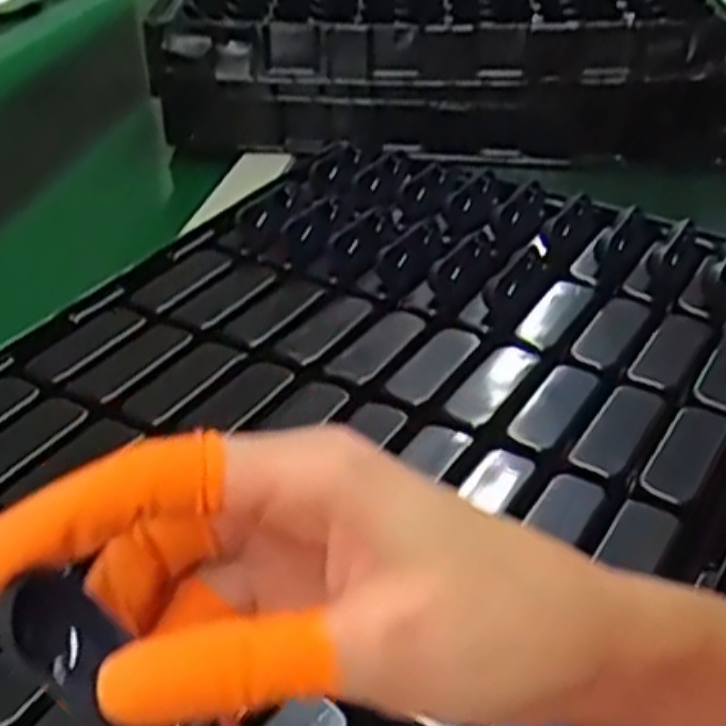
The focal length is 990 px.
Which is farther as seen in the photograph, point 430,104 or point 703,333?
point 430,104

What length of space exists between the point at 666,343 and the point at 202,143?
0.436 meters

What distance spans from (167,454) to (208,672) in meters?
0.045

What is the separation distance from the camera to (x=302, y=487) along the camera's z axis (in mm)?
212

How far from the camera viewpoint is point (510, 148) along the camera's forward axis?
76.5cm

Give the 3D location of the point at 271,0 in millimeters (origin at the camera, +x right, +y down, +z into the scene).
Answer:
(-74, -295, 824)

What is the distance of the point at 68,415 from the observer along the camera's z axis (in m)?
0.447

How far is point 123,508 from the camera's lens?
0.669 feet

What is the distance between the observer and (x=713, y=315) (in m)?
0.504

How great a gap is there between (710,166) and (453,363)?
0.399 meters

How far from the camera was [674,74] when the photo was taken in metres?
0.733

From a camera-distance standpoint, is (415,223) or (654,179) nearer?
(415,223)

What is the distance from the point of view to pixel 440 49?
75.2 cm

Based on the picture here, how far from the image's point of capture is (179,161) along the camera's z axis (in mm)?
818

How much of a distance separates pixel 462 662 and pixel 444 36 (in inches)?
24.51

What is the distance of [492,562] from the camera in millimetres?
211

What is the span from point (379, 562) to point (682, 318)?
0.351 meters

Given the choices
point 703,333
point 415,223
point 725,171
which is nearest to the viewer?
point 703,333

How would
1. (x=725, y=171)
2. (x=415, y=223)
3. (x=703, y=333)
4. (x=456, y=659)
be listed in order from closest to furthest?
(x=456, y=659) < (x=703, y=333) < (x=415, y=223) < (x=725, y=171)

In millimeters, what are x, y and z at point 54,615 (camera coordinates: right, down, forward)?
(-64, 52, 205)

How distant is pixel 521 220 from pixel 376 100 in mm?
254

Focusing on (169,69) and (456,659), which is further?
(169,69)

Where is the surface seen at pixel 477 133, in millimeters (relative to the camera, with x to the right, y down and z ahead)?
(92, -183, 797)
